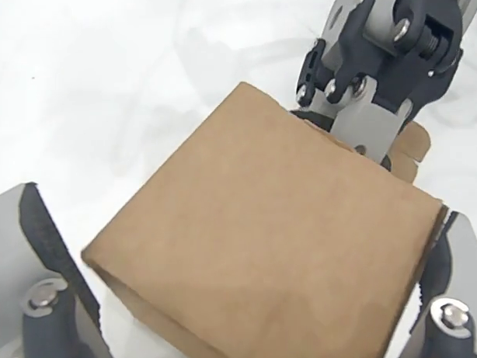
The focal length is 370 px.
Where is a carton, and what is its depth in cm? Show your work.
Location: (259, 261)
Endpoints: (178, 149), (400, 314)
Size in pixels = sqrt((400 - 178)**2 + (314 - 149)**2) = 277 px
True size ~ 8.2 cm
Distance = focal length * true size / size in pixels = 370 * 8.2 / 277 = 11.0 cm
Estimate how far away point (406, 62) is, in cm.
13.0
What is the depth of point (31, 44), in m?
0.23
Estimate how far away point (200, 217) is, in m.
0.11
